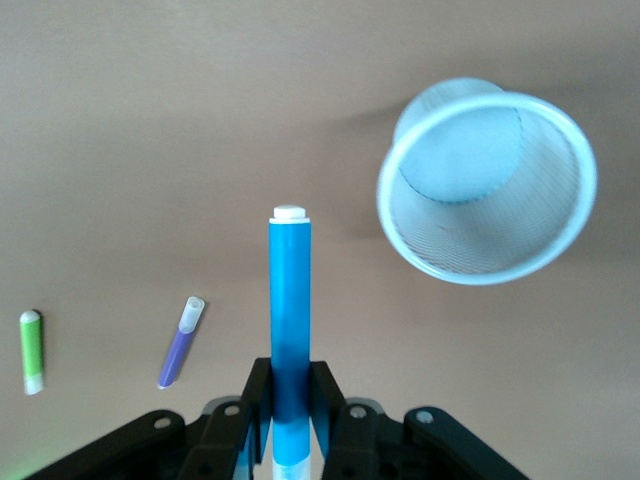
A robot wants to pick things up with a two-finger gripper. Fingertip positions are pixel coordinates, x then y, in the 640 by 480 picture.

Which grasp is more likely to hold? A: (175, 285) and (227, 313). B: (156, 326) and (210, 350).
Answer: B

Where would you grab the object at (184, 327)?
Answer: [[164, 338], [197, 353]]

